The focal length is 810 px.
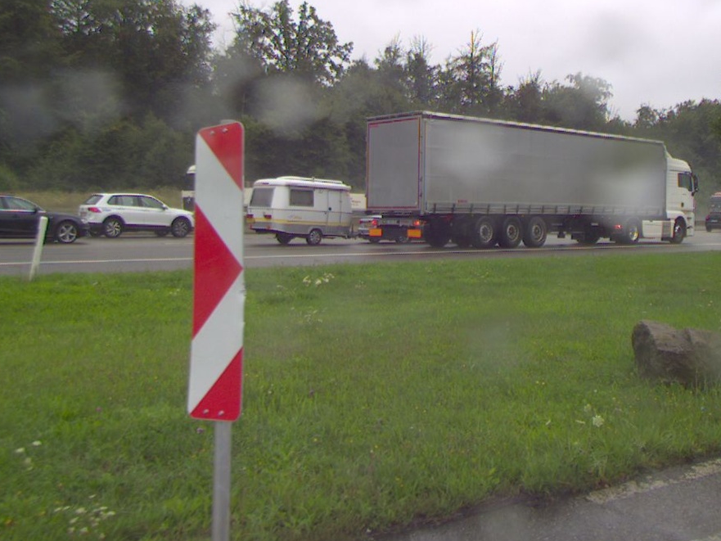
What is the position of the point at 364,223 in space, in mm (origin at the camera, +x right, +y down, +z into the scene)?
(147, -1347, 24033)

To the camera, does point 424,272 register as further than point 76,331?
Yes

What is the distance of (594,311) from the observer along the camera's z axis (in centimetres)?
973

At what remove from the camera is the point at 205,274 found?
9.40ft

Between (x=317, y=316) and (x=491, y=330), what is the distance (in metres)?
2.17

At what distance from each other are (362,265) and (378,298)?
3512 mm

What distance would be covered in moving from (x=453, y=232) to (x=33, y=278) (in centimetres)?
1377

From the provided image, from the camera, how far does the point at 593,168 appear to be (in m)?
29.4

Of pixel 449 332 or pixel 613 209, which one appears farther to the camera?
pixel 613 209

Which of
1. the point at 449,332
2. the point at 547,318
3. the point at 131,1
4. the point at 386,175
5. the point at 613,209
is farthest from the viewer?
the point at 613,209

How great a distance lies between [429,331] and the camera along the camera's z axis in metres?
8.25

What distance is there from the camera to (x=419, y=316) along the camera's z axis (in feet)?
30.6

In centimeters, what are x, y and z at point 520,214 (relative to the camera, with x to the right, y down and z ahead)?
(540, -181, 2693)

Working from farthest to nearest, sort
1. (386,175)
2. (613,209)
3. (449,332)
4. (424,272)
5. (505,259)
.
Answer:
(613,209)
(386,175)
(505,259)
(424,272)
(449,332)

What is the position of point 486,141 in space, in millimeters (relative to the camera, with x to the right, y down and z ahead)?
(4072, -4004, 25511)

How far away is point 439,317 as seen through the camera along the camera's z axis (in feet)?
30.1

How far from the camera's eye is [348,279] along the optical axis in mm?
13819

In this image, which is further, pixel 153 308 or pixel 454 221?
pixel 454 221

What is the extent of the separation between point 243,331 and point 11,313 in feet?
11.5

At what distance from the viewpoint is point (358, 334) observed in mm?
8200

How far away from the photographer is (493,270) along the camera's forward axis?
51.7 feet

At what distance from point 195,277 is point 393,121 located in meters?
20.4

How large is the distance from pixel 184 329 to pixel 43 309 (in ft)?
9.12
